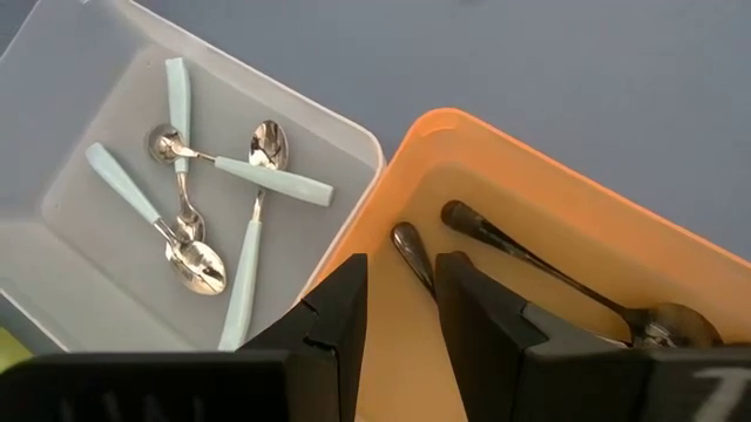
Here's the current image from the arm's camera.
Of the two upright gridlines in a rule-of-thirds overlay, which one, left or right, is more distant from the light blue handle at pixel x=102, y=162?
right
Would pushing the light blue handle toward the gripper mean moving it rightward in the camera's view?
yes
